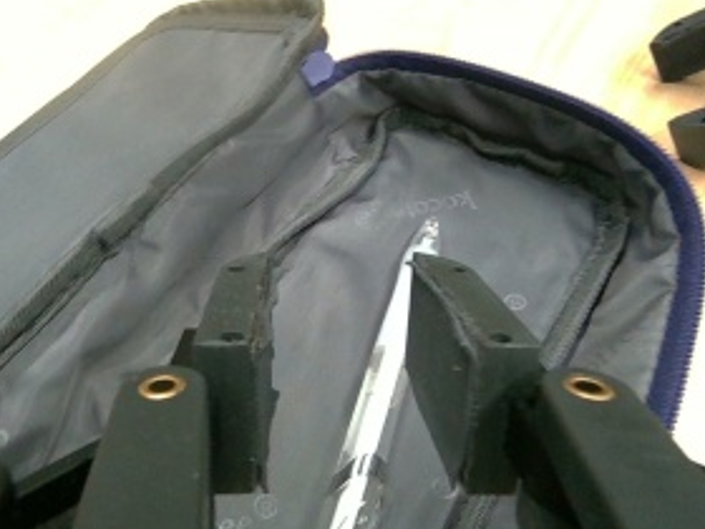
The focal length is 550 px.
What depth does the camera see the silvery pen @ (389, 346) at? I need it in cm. 17.0
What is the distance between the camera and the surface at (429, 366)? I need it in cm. 9.6
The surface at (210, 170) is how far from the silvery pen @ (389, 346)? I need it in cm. 7.7
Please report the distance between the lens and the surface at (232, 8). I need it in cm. 21.6
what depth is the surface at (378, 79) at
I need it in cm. 20.0
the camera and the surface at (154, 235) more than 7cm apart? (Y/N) Y
